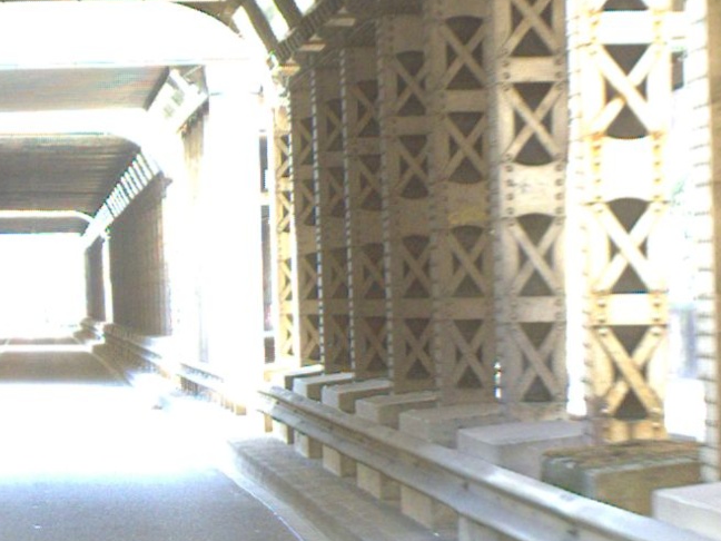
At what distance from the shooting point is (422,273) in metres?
31.2

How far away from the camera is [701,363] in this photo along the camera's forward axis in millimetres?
17945

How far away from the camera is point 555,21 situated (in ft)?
69.3

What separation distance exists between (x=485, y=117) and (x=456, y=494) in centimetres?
311

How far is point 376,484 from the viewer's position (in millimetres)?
26308

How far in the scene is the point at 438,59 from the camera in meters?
27.9

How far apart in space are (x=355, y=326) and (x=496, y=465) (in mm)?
18153

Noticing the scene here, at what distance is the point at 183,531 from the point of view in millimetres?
24226

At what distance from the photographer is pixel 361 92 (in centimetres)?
3439

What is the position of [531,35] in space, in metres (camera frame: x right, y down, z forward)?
(0.93, -1.28, 21.08)

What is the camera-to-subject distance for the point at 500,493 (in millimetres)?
19767

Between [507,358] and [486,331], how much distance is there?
0.73 feet

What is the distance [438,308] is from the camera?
27.7 m

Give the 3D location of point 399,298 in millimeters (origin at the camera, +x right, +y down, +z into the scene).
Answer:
(317, 226, 31084)

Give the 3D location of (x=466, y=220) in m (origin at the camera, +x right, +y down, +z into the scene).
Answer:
(0.77, -0.35, 27.79)
